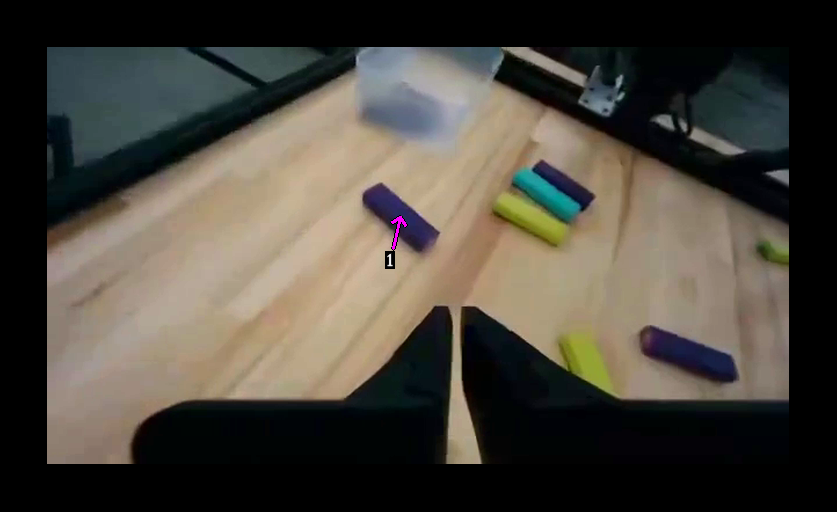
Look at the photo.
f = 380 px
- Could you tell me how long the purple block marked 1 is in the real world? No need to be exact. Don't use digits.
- eight centimetres
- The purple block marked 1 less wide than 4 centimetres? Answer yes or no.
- yes
